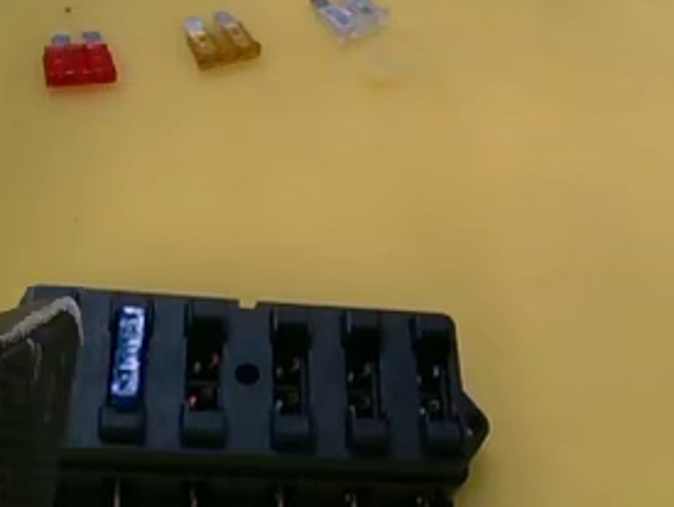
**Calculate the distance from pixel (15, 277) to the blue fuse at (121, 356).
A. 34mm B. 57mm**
B

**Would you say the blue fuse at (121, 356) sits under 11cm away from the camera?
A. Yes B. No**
B

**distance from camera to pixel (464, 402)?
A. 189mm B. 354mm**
A

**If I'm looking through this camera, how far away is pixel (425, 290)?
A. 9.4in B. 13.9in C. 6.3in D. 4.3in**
A

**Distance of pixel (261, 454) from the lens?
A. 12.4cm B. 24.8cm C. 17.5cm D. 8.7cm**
C

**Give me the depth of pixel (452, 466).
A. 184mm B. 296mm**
A

